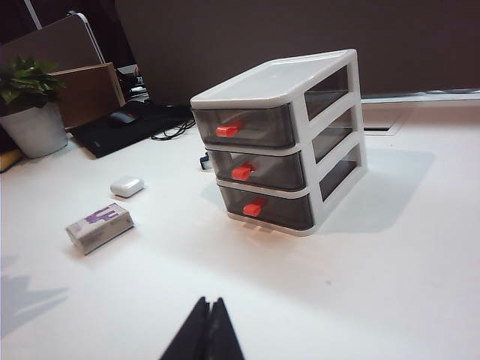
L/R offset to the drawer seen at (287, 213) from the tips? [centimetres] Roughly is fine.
Something like 5 cm right.

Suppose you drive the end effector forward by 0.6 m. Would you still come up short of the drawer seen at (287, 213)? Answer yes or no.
no

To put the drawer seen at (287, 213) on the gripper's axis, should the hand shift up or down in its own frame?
Move the gripper down.

